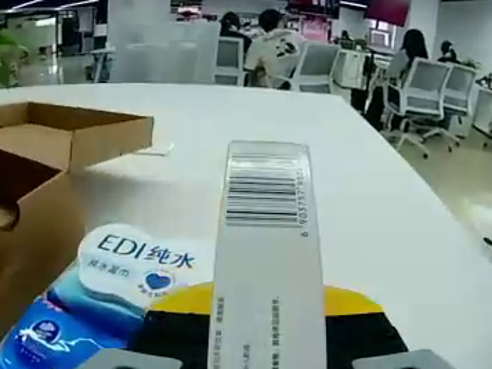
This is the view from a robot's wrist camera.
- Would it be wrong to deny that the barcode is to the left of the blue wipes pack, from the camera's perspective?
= no
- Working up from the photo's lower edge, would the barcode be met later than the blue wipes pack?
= yes
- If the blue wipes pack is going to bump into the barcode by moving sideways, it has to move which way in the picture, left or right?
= right
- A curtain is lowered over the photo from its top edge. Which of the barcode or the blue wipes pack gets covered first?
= the barcode
